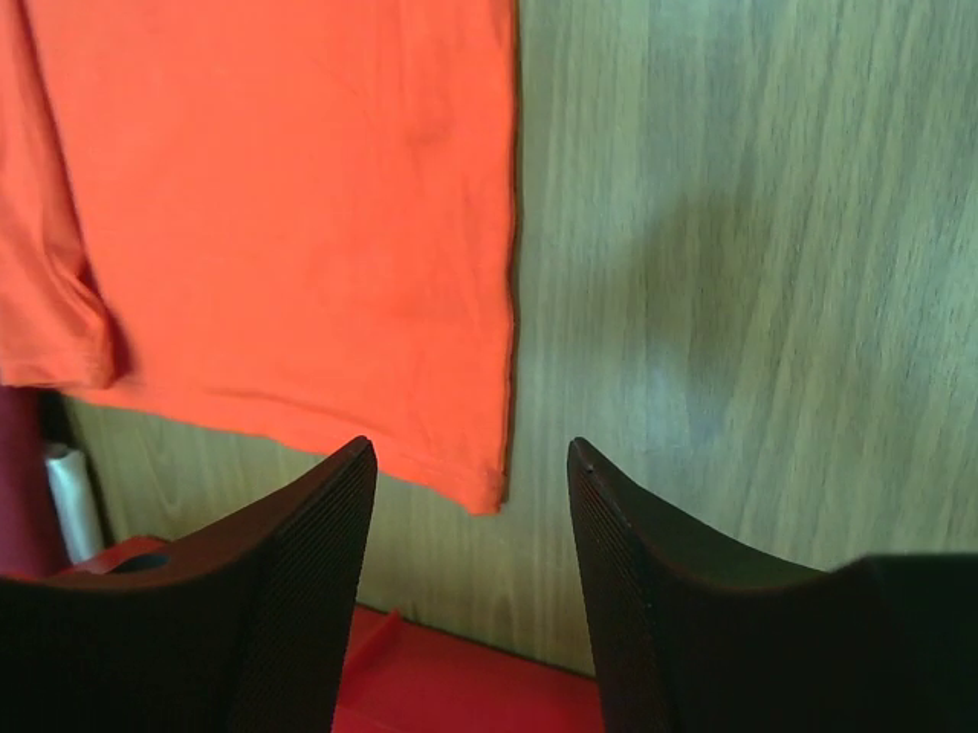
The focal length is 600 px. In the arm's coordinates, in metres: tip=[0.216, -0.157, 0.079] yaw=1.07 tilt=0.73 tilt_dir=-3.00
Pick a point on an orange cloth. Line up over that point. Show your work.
Orange cloth: at (291, 171)
Spot straight below the gripper: (565, 377)
Gap right in the image ≈ -0.112 m
Gap up in the image ≈ 0.069 m
Image right, in the arm's axes = (cos(yaw), sin(yaw)) = (cos(1.07), sin(1.07)) = (0.480, 0.877)
Image up, in the arm's axes = (-sin(yaw), cos(yaw)) = (-0.877, 0.480)
Move = gap right × image right + gap up × image up = -0.112 × (0.480, 0.877) + 0.069 × (-0.877, 0.480) = (-0.114, -0.065) m
Goal = tip + move = (0.216, -0.157) + (-0.114, -0.065) = (0.102, -0.222) m
Distance to move = √((-0.114)² + (-0.065)²) = 0.131 m
Lined up to begin with (within 0.02 m)? 0.131 ≥ 0.02, so no
